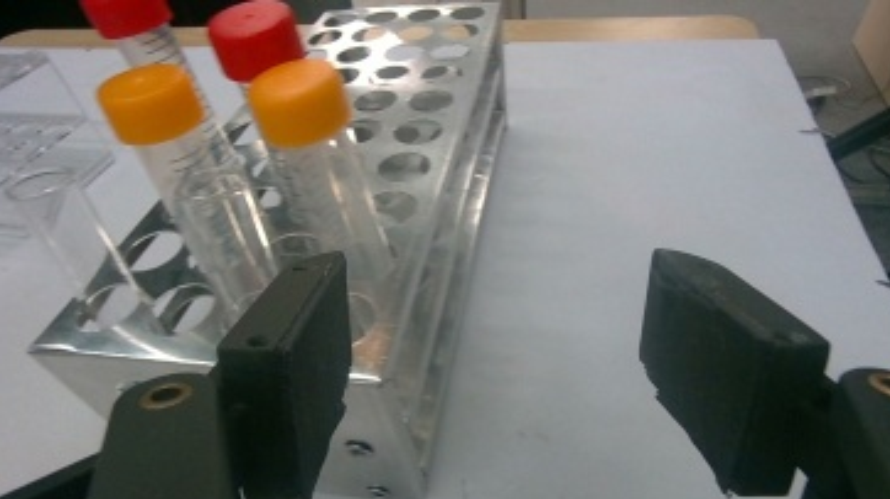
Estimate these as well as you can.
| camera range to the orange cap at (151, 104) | 12 centimeters |
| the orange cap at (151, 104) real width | 2 centimeters |
